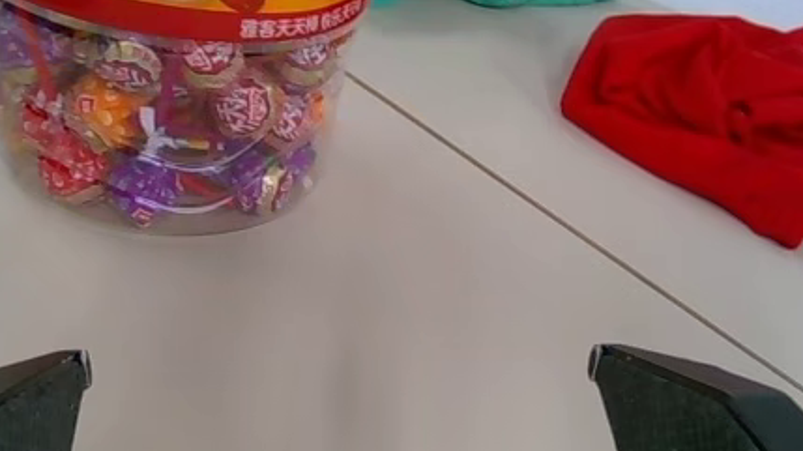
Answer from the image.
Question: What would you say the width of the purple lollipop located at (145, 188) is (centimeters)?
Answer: 2.2 cm.

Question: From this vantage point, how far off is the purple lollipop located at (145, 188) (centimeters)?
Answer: 24.4 cm.

